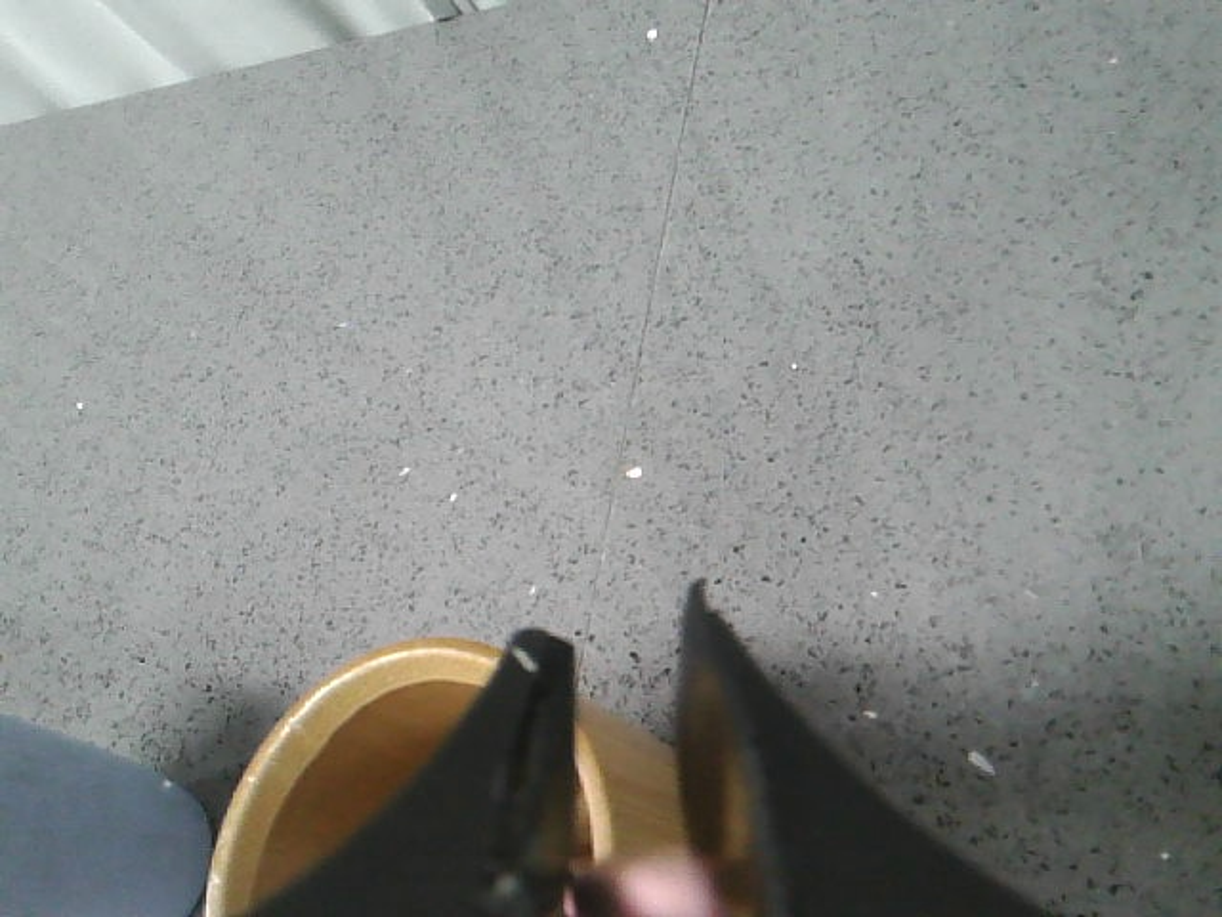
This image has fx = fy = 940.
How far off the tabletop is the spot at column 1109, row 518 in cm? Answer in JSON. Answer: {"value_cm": 0.0}
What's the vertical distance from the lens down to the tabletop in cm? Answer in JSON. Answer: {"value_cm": 28.4}
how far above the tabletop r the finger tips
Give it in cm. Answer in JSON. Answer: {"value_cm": 17.5}
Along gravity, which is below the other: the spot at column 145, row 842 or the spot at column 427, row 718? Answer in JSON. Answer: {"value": "spot at column 145, row 842"}
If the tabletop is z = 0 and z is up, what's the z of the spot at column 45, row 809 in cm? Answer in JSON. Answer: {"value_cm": 8.2}
